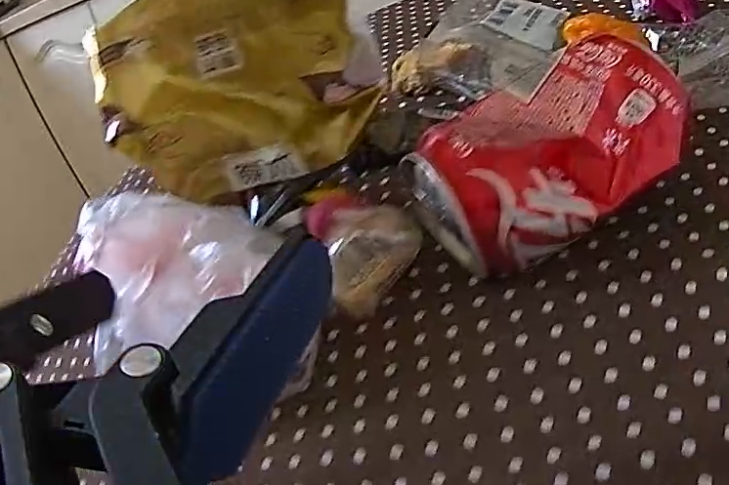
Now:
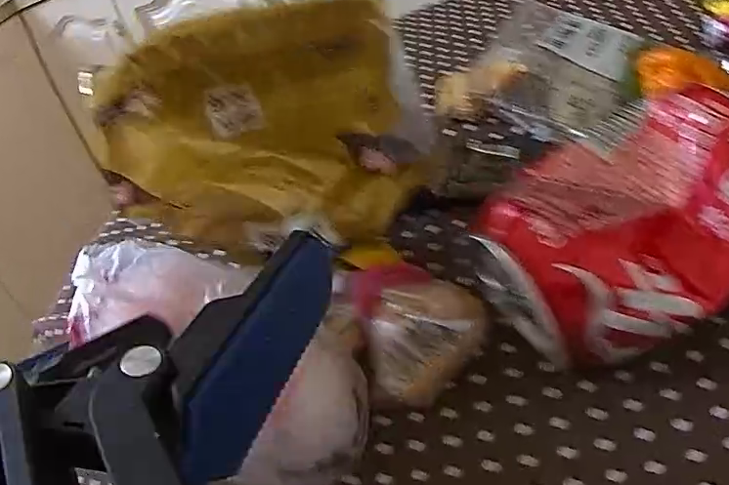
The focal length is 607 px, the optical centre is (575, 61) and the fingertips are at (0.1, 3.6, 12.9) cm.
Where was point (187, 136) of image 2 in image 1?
[175, 75]
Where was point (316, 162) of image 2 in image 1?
[285, 100]
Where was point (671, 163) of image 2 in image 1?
[578, 98]
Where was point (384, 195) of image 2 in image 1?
[343, 131]
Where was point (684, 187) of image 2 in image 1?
[586, 115]
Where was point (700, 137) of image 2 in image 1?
[602, 74]
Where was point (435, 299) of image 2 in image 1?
[377, 218]
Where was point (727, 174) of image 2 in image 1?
[624, 102]
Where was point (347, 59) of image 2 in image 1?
[312, 3]
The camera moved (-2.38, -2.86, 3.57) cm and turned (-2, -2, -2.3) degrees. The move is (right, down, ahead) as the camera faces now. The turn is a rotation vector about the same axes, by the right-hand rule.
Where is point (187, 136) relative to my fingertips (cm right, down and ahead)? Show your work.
Match in image 1: (175, 75)
Lens distortion: too large to triangulate
Estimated depth ≈ 18.0 cm
Right of the camera ≈ -13.6 cm
Down from the camera ≈ 2.6 cm
From the fingertips = (right, down, depth) - fingertips = (-13.6, 2.6, 18.0) - (0.1, 3.6, 12.9) = (-13.7, -1.0, 5.1) cm
Would the fingertips close on that exact spot? no
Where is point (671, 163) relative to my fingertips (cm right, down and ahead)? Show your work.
Match in image 1: (578, 98)
Lens distortion: small
Corrected for the turn = (578, 98) rotated by (2, 2, 2.3) degrees = (598, 77)
Shift in y = 77 - 163 = -86 px
Pixels from centre = 77 - 61 = 16 px
Depth = (focal length × move down - pixels from centre × move ahead) / shift = (607 × (-2.86) - 16 × 3.57) / (-86) = (-1736.02 - 57.12) / (-86) = -1793.14 / (-86) = 20.9 cm
Right of the camera = (x - centre x) × depth / focal length = (671 - 575) × 20.9 / 607 = 3.3 cm
Down from the camera = (y - centre y) × depth / focal length = (163 - 61) × 20.9 / 607 = 3.5 cm
From the fingertips = (right, down, depth) - fingertips = (3.3, 3.5, 20.9) - (0.1, 3.6, 12.9) = (3.2, -0.1, 8.0) cm
Would the fingertips close on that exact spot? no
